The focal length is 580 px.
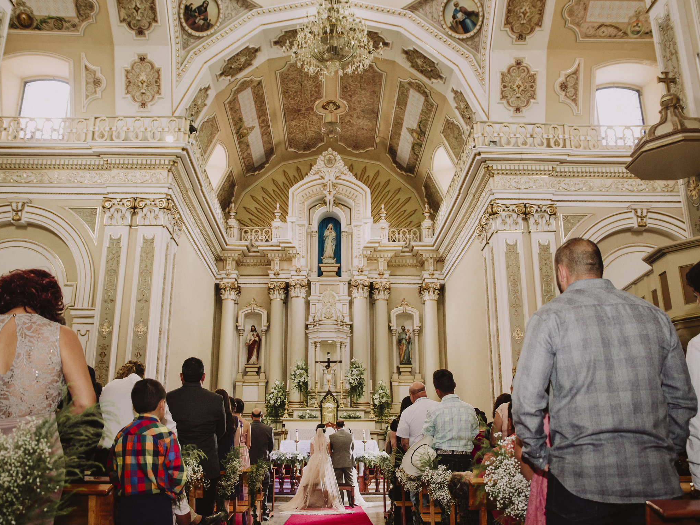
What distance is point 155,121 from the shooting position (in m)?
10.2

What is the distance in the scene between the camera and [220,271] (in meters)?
15.3

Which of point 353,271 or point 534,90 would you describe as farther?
point 353,271

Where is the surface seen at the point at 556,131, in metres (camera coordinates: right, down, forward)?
(3.75, -2.39, 10.72)

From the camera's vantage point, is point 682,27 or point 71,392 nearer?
point 71,392

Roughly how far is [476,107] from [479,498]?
867 centimetres

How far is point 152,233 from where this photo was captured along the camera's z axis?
966 cm

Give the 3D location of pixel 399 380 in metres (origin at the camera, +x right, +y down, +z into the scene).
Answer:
(1.26, 3.00, 14.80)

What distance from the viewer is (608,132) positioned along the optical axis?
37.6ft

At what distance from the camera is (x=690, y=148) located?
4.30 metres

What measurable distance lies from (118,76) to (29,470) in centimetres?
977

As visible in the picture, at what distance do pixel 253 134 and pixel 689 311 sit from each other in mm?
11755

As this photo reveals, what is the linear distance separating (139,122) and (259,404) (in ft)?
24.6

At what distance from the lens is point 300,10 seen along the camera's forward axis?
37.4 ft

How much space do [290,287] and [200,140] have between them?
4843 millimetres

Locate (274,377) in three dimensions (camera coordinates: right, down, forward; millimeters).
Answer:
(-1913, 2919, 14695)

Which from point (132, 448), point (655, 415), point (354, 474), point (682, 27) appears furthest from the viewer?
point (354, 474)

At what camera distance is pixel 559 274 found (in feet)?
7.78

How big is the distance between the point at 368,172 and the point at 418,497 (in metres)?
12.6

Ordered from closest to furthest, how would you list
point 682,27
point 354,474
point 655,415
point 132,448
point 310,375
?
1. point 655,415
2. point 132,448
3. point 682,27
4. point 354,474
5. point 310,375

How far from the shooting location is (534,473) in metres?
2.22

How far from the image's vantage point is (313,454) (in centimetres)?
871
